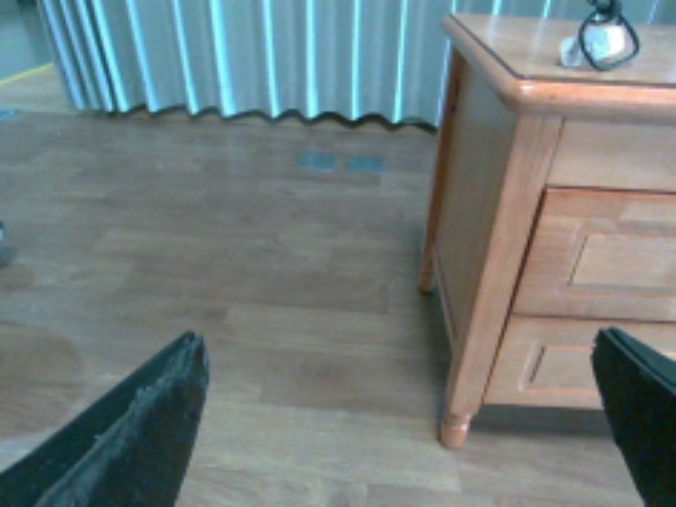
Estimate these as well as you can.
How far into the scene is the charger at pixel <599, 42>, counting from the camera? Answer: 0.384 m
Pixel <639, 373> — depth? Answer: 0.083 m
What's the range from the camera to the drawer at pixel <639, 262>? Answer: 0.471 m
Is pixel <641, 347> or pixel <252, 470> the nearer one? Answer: Pixel <641, 347>
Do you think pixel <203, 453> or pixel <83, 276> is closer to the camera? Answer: Pixel <203, 453>
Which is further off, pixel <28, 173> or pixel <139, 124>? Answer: Pixel <139, 124>
